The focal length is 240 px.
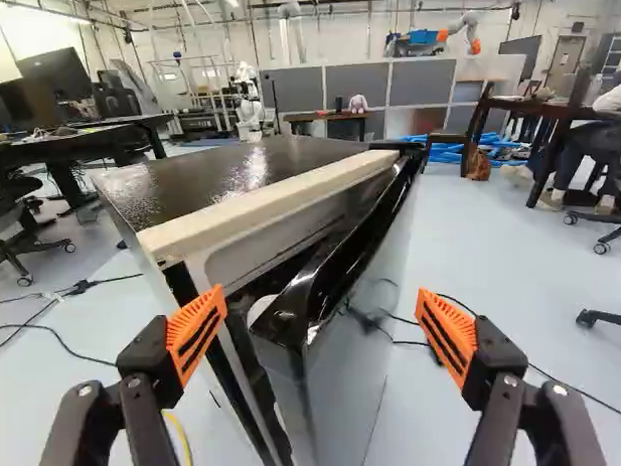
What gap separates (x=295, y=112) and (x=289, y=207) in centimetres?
331.5

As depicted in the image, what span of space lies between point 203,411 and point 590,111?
267.6 cm

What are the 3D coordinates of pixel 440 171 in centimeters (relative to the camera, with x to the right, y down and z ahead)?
(158.0, -74.4, 287.0)

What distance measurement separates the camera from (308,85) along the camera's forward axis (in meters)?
3.113

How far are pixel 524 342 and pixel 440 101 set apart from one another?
134.49 inches

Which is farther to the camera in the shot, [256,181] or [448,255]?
[448,255]

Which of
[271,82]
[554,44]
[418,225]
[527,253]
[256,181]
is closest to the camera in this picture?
[256,181]

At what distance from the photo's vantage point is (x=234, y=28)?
20.069 ft

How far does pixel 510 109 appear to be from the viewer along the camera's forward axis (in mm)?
2139

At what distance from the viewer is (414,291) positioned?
1.214 metres

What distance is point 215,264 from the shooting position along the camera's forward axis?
1.132 ft

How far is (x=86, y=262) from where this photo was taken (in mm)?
1696

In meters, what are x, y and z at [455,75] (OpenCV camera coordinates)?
(1.932, -2.091, 3.143)

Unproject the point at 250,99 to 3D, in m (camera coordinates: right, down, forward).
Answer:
(-0.619, -1.378, 2.542)

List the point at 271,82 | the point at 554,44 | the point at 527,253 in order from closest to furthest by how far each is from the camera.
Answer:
the point at 527,253 < the point at 271,82 < the point at 554,44

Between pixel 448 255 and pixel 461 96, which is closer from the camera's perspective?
pixel 448 255

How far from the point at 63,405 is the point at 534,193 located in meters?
2.679

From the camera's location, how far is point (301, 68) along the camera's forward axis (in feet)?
9.851

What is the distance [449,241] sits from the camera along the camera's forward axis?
5.246 feet

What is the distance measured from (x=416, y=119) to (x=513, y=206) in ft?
6.697

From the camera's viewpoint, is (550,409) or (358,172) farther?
(358,172)

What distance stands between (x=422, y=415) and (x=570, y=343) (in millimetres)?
732

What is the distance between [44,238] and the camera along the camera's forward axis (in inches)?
81.71
